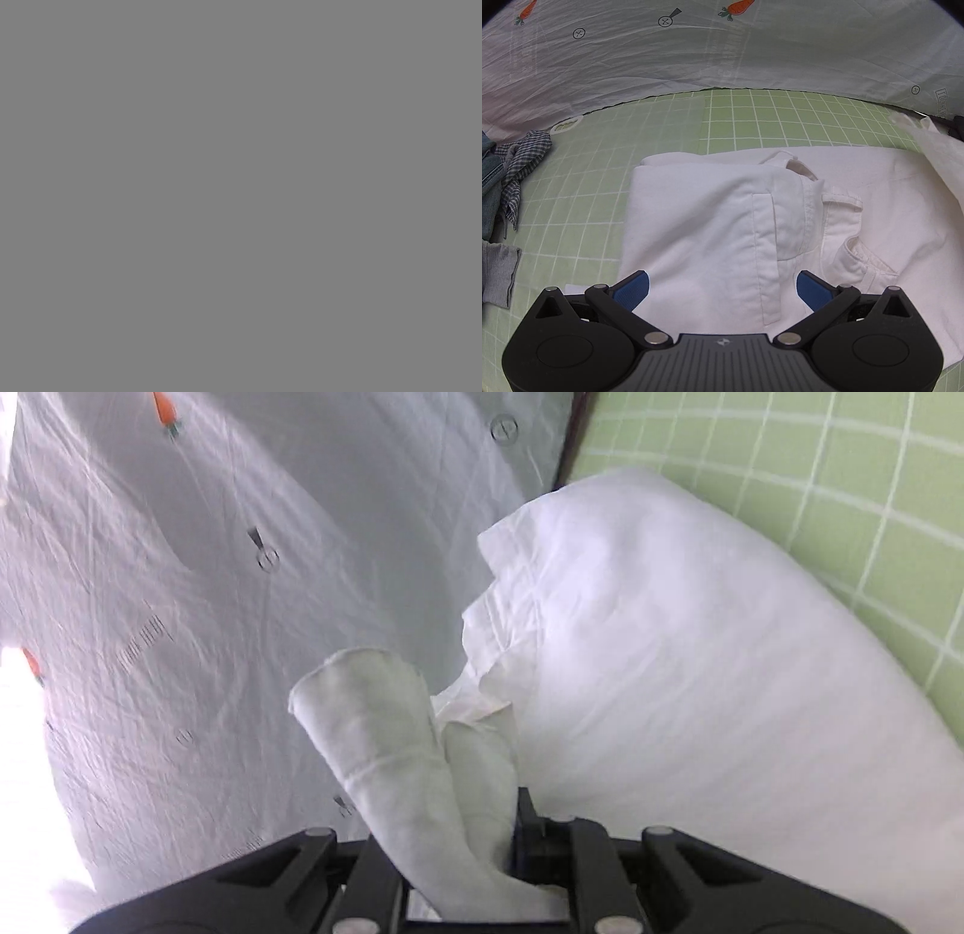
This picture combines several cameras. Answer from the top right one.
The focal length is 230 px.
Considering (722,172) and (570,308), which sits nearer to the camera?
(570,308)

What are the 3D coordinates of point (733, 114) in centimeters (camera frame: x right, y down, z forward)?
(1.5, -17.2, 34.4)

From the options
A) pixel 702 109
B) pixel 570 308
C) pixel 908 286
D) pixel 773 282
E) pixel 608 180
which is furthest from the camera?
pixel 702 109

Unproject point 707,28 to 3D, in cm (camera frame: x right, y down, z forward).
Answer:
(-3.3, -36.5, 31.5)

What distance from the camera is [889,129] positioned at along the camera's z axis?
341mm

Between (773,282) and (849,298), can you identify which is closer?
(849,298)

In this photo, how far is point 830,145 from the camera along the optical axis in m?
0.304

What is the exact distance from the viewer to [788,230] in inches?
6.61

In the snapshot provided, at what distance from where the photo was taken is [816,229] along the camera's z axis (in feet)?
0.611

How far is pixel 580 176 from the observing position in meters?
0.287

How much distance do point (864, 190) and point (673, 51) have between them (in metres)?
0.423

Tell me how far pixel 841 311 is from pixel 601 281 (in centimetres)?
22.0

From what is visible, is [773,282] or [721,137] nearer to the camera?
[773,282]

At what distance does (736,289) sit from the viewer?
165 millimetres

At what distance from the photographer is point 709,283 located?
0.172m

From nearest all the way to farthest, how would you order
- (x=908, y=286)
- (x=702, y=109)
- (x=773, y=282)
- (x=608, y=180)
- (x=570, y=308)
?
(x=570, y=308) → (x=773, y=282) → (x=908, y=286) → (x=608, y=180) → (x=702, y=109)

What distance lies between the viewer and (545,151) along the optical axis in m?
0.314

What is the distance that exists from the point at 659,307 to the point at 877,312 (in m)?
0.146

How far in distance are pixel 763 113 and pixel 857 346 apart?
1.208 feet

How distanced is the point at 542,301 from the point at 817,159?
308 mm

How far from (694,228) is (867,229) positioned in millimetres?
192

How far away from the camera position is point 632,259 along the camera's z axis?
0.171m

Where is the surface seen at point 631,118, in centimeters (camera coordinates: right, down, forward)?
(-16.9, -18.4, 35.7)
